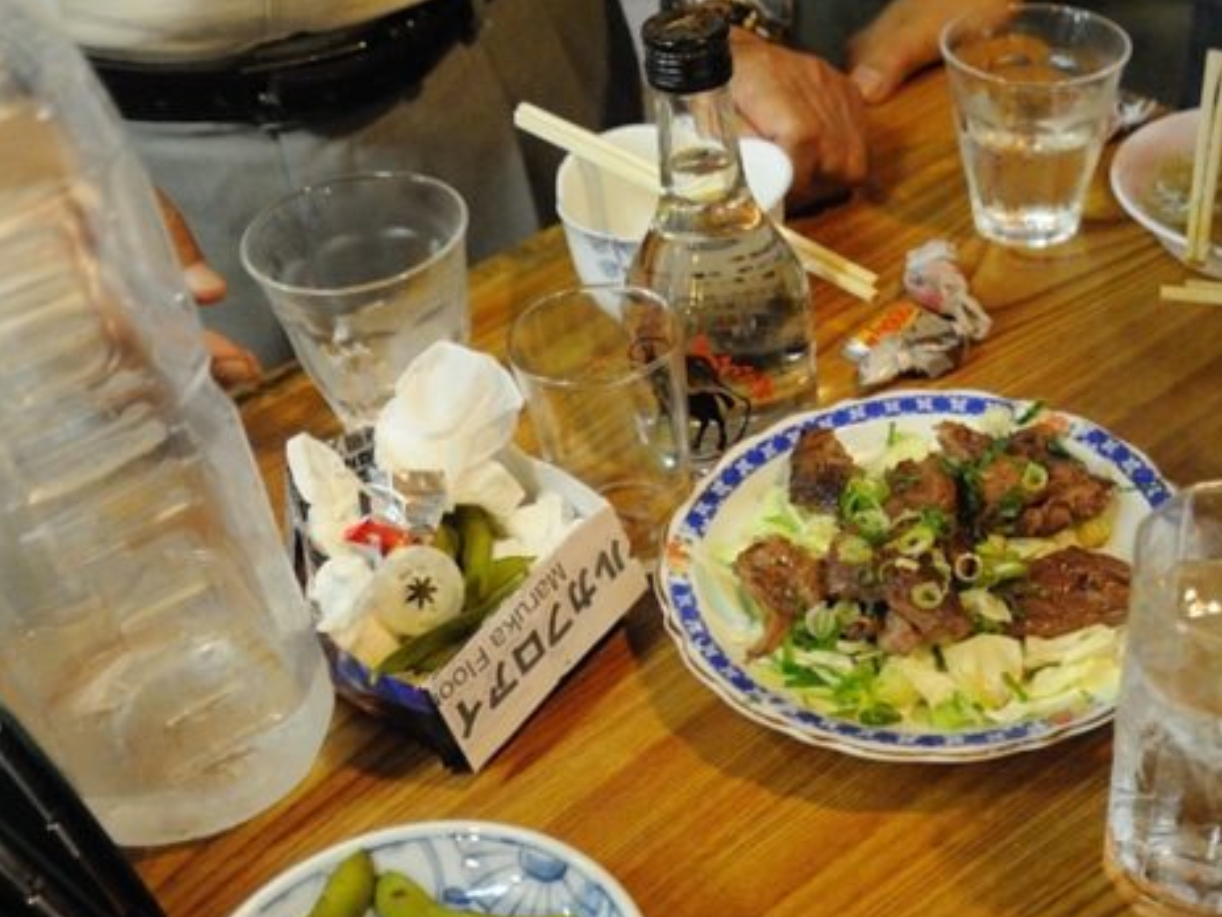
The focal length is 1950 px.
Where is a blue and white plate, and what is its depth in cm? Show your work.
Pixel: (865, 436)
Edge pixels: (664, 615), (1165, 494)
Size in the image = √((1165 − 664)² + (615 − 494)²) = 515 px
True size ≈ 17.4 cm
Depth = focal length × true size ÷ size in the image = 1950 × 17.4 ÷ 515 = 65.9 cm
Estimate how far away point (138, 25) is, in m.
0.808
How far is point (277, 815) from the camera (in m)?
0.603
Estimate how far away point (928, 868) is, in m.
0.581
